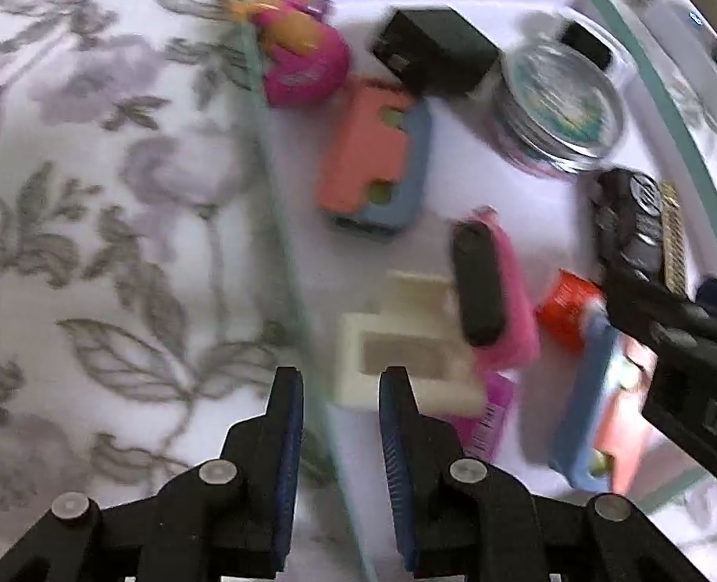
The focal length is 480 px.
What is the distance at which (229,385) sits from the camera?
0.585ft

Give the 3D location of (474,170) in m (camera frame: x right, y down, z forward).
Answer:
(0.055, -0.056, 0.216)

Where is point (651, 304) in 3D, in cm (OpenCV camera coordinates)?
(8.9, 0.5, 12.6)

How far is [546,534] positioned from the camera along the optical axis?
0.223 ft

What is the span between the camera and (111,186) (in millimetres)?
191

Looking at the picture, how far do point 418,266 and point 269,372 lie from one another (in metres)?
0.074

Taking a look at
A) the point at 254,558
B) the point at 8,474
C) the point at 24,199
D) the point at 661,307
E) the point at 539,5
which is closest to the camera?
the point at 254,558

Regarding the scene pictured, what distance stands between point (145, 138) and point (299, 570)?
0.198 meters

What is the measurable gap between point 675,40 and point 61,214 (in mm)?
417

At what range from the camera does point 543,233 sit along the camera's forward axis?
0.700 feet

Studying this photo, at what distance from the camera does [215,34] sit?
0.721 feet

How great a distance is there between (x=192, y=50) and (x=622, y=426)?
0.868 feet

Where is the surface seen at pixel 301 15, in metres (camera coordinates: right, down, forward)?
(-0.023, -0.113, 0.173)

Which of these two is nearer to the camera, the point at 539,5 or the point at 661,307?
the point at 661,307

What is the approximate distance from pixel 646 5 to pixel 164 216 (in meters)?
0.398

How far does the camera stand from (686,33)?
0.257 meters

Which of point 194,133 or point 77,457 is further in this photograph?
point 194,133

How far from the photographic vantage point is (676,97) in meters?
0.266

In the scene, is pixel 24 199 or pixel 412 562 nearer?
pixel 412 562

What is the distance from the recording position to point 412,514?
0.243 feet

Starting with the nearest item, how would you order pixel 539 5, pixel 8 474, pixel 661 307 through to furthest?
pixel 661 307 → pixel 8 474 → pixel 539 5

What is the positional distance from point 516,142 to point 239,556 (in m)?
0.201

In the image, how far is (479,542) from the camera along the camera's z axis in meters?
0.064
